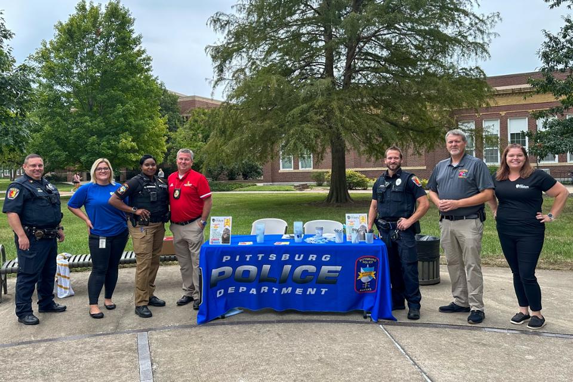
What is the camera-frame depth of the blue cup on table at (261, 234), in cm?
532.0
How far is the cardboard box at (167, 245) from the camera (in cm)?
662.5
